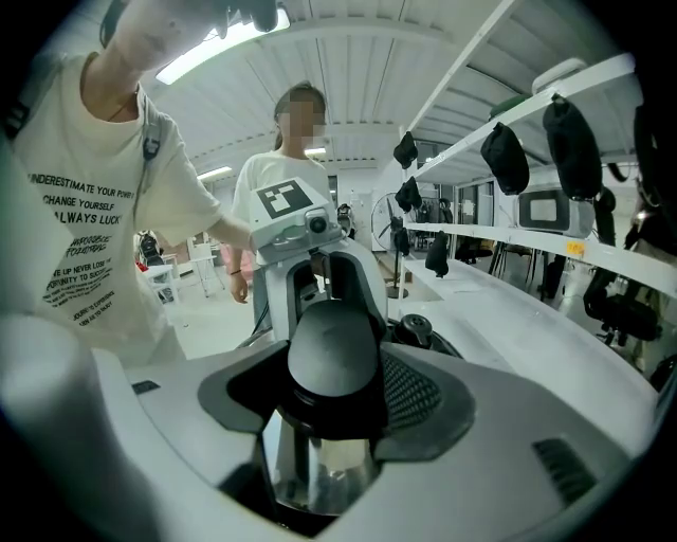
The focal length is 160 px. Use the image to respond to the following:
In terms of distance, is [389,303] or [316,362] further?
[389,303]

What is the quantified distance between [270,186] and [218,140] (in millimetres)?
3842

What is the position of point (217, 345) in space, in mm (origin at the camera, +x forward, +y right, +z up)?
(1357, -1240, -837)

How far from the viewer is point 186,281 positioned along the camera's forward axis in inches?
127.70

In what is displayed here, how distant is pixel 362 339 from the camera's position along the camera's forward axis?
0.306 feet

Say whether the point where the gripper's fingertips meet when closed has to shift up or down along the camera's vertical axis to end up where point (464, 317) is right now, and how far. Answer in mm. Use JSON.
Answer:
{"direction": "down", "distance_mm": 189}

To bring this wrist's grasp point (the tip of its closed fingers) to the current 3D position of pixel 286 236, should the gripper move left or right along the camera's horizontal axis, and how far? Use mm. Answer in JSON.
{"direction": "left", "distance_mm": 45}

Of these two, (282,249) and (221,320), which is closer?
(282,249)

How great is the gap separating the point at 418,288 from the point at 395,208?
4.363 feet

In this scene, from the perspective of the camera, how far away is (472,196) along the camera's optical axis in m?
4.278

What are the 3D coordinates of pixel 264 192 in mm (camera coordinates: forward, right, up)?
(174, -85, 89)

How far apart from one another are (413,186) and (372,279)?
131.1 centimetres

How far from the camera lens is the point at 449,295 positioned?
2.590 ft

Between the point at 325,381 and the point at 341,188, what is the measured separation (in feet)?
16.871

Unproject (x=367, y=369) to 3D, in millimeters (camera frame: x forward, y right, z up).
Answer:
(77, 17, -56)

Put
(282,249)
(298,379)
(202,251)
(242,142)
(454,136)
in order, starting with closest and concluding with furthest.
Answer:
(298,379), (282,249), (454,136), (242,142), (202,251)

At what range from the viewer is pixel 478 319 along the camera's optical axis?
0.576m

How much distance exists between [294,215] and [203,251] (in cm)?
558.2

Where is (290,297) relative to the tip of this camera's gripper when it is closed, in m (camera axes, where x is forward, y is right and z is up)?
(0.031, -0.033, 0.025)

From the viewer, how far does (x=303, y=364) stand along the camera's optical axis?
3.13 inches

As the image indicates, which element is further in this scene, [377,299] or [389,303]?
[389,303]

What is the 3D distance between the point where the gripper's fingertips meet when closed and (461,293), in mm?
1018

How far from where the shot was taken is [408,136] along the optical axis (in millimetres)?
1025

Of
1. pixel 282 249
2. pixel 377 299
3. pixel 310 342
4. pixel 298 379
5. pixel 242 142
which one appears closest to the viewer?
pixel 298 379

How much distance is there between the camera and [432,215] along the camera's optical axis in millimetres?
4158

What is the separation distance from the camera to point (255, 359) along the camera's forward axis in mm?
64

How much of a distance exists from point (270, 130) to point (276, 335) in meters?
3.642
